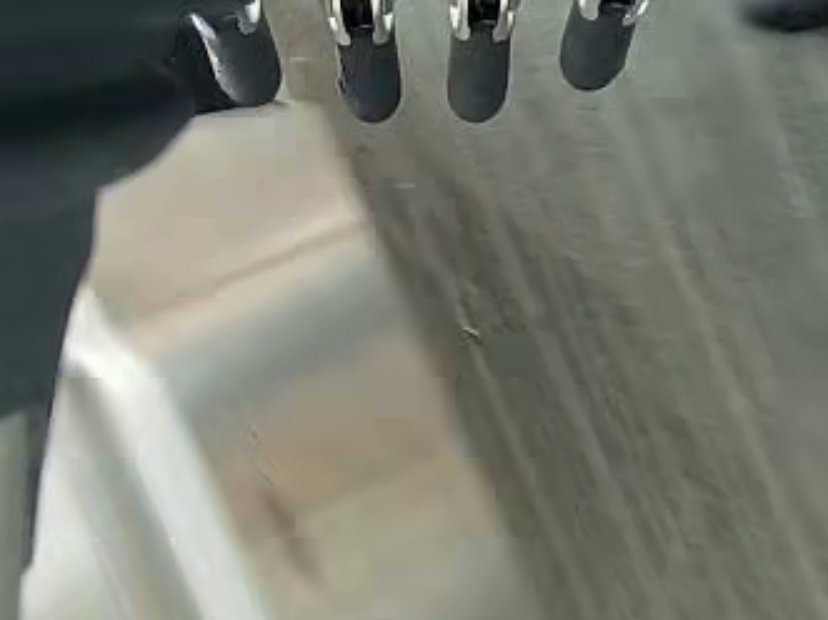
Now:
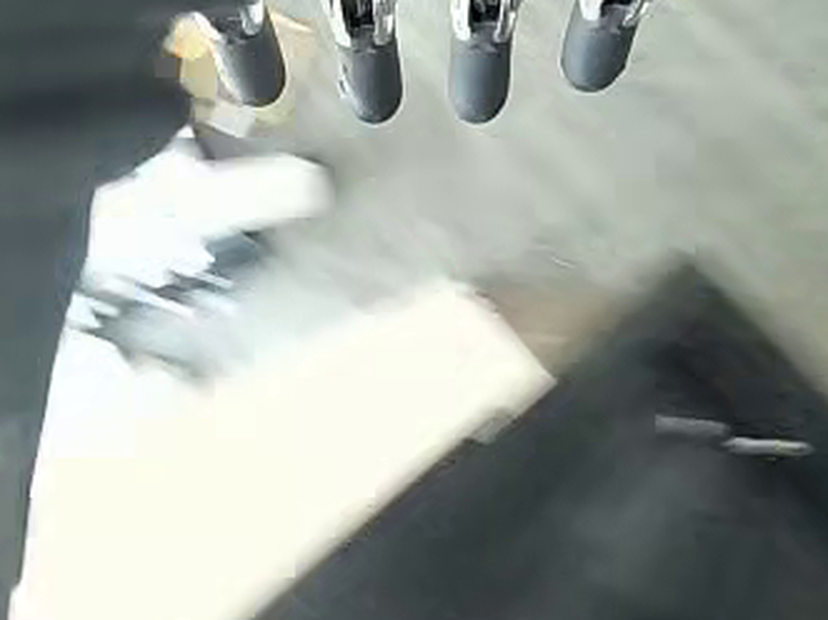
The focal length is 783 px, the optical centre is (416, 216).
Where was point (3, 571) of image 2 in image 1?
on the gripper
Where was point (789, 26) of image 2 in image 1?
out of view
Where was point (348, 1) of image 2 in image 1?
on the gripper
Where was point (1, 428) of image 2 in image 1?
on the gripper
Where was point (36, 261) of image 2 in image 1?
on the gripper
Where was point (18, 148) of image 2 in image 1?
on the gripper
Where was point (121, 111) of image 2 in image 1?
on the gripper
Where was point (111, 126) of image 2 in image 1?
on the gripper
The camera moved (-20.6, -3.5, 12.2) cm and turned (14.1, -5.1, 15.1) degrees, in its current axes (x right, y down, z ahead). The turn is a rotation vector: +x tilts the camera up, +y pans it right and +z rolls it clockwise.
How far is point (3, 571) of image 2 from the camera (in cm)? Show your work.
In image 1: it moves with the camera, so can't triangulate
Estimated depth ≈ 7.2 cm
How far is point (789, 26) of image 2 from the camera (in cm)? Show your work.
In image 1: out of view, so can't triangulate
Estimated depth ≈ 59.1 cm
